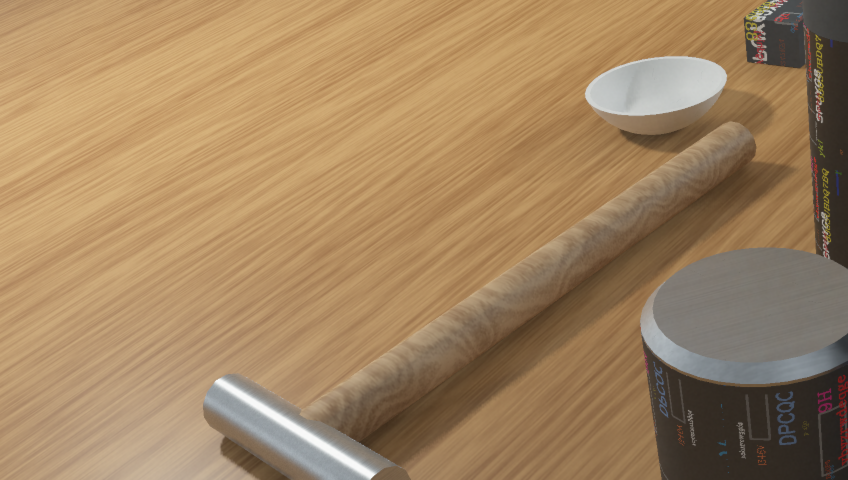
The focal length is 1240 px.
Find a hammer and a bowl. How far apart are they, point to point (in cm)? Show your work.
Hammer: pixel (461, 329), depth ≈ 54.8 cm
Bowl: pixel (656, 93), depth ≈ 76.1 cm
Difference in the image plane ≈ 18.1 cm
Depth difference = 76.1 − 54.8 = 21.3 cm
Distance = √(difference in the image plane² + depth difference²) = √(18.1² + 21.3²) = 28.0 cm
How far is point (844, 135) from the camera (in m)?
0.502
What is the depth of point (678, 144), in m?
0.710
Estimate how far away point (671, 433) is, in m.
0.353
